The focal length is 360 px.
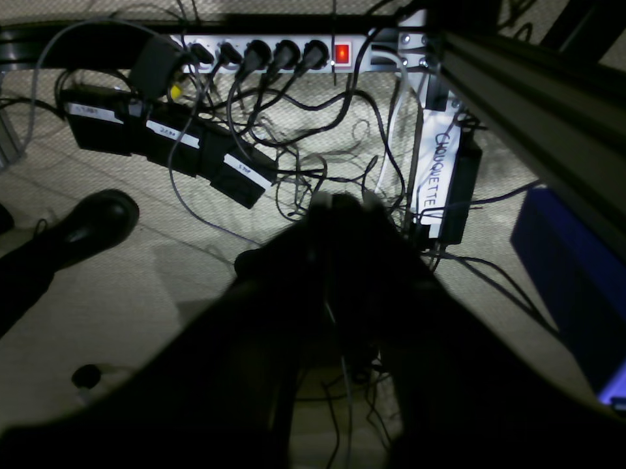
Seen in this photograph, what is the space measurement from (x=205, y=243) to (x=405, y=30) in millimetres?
618

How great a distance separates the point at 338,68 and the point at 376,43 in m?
0.067

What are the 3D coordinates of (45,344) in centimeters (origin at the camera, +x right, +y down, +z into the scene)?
(-80.4, 33.6, 113.9)

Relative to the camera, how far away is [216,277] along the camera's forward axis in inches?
36.38

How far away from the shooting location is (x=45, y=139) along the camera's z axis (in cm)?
73.4

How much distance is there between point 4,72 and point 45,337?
80.6 centimetres

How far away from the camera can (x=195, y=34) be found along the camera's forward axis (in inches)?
21.08

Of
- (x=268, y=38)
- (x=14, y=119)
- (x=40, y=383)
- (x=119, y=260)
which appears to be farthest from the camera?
(x=40, y=383)

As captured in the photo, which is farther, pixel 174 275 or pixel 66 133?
pixel 174 275

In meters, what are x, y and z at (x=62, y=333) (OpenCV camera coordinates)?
(-0.732, 0.294, 1.105)

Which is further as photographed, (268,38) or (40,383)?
(40,383)

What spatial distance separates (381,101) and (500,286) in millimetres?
547

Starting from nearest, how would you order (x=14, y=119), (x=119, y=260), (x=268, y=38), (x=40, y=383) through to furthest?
1. (x=268, y=38)
2. (x=14, y=119)
3. (x=119, y=260)
4. (x=40, y=383)

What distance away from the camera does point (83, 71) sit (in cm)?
61.7

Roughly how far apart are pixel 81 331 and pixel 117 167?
60.3 centimetres

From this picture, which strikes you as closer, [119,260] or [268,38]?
[268,38]

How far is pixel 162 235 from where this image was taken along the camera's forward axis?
0.863 meters

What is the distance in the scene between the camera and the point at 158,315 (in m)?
1.035

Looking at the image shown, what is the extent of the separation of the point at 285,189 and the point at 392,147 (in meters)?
0.233

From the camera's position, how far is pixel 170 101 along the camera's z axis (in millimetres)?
624

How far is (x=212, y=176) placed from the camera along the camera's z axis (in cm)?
71.5

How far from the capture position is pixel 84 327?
108.3 centimetres

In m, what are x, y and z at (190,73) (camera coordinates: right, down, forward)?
(-0.191, -0.254, 0.580)
